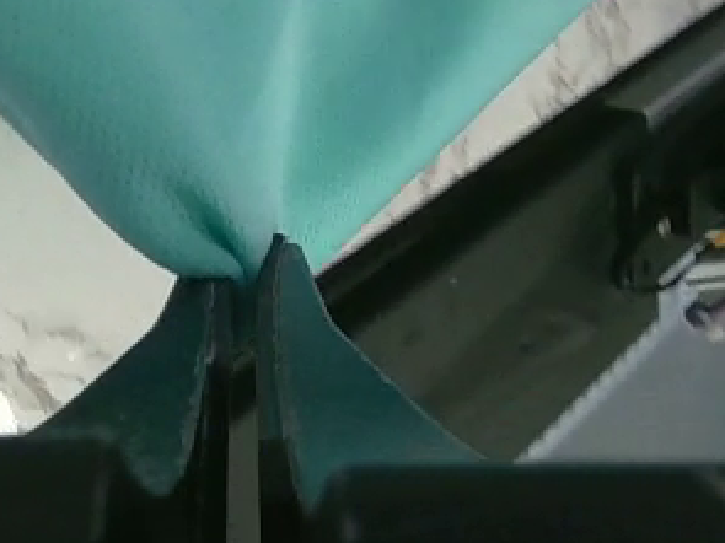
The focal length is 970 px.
From where the picture was taken, pixel column 114, row 315 is about 24.1 cm away.
From the look of it, pixel column 716, row 126 is 44.3 cm from the camera.
From where the picture was taken, pixel column 79, row 411 is about 8.4 cm away.
From the look of it, pixel column 468, row 436 is 38.0 cm from the camera.
